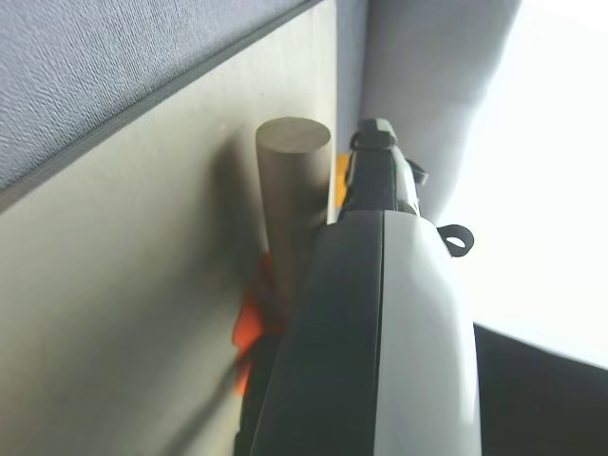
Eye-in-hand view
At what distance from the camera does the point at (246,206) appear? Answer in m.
0.127 m.

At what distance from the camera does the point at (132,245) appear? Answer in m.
0.080 m.

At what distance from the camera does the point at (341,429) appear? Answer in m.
0.049 m.

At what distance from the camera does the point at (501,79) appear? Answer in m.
0.236 m.

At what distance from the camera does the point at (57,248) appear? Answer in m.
0.062 m.

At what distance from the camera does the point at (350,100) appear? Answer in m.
0.237 m.

